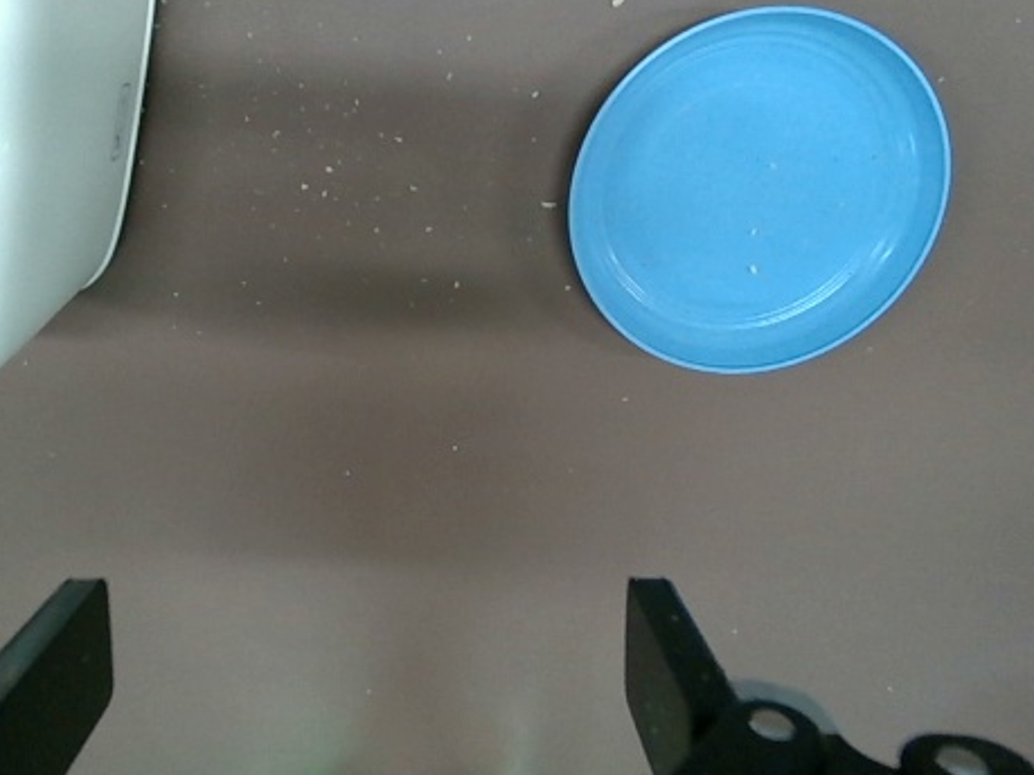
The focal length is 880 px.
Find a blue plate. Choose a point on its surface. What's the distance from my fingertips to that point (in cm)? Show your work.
Where the fingertips would meet: at (371, 597), depth ≈ 16.4 cm
Blue plate: at (762, 172), depth ≈ 46.7 cm
Ahead = object depth - fingertip depth = 46.7 - 16.4 = 30.3 cm
Right of the fingertips ≈ 19.0 cm
Down from the fingertips ≈ -11.3 cm
Straight-line distance = √(ahead² + right² + down²) = √(30.3² + 19.0² + (-11.3)²) = 37.5 cm
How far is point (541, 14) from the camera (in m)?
0.442
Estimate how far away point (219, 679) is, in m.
0.600
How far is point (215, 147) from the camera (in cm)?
46.5
